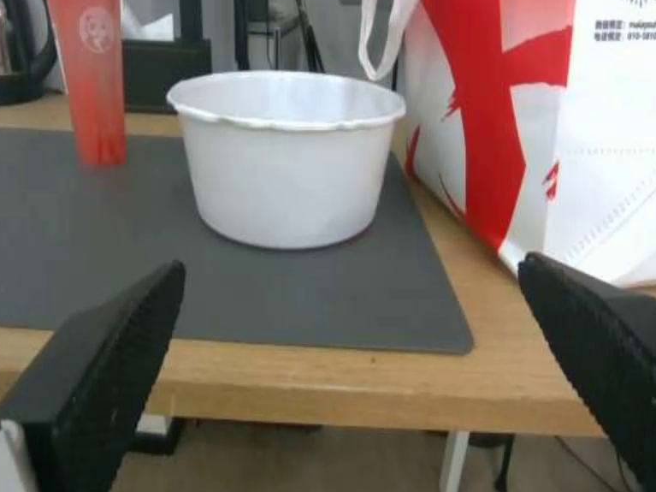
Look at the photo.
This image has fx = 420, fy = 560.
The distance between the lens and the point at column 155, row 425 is 123 cm.
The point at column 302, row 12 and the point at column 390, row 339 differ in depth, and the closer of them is the point at column 390, row 339.
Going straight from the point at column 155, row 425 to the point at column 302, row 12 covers 209 cm.
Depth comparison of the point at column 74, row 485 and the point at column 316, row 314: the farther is the point at column 316, row 314.
